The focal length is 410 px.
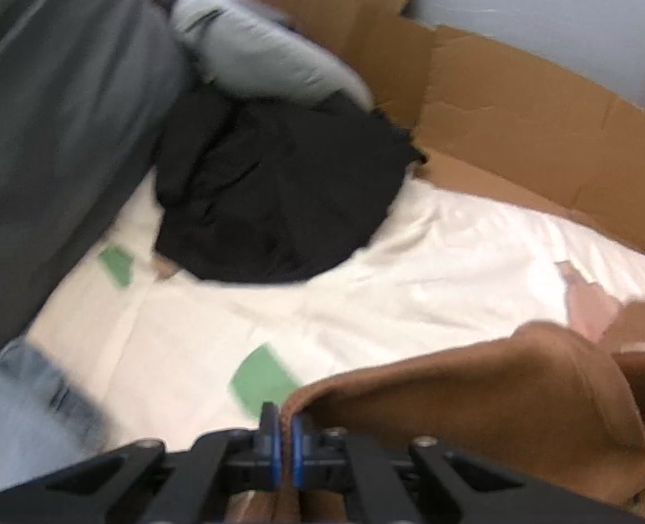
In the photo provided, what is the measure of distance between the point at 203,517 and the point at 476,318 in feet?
1.165

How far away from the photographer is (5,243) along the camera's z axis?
0.275m

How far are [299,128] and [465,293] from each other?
230mm

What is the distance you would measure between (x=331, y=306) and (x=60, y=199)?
26.7 cm

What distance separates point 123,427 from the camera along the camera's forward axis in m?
0.265

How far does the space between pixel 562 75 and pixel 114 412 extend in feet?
2.216

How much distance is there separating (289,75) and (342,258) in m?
0.198

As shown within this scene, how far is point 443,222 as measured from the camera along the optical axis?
17.87 inches

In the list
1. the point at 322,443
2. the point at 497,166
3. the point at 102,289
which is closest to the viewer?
the point at 322,443

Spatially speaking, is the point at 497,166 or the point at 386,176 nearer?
the point at 386,176

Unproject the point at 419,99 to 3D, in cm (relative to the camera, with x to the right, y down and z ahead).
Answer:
(15.9, -26.5, 62.0)

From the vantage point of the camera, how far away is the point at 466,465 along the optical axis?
0.079m

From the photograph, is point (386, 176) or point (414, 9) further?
point (414, 9)

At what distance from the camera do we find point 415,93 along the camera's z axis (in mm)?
614

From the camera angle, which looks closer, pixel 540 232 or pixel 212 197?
pixel 212 197

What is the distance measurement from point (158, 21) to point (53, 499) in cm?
45.8

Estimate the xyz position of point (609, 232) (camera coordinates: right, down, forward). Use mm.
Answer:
(476, -63, 558)

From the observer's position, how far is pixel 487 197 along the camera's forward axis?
0.572 meters

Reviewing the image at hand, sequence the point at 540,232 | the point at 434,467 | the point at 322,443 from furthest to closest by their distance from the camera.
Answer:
the point at 540,232 > the point at 322,443 > the point at 434,467

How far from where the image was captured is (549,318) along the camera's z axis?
0.381m

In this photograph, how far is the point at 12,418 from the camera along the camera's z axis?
0.543 ft

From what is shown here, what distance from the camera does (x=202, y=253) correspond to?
0.373 metres

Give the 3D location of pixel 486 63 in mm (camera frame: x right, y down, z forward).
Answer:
(247, -299, 527)
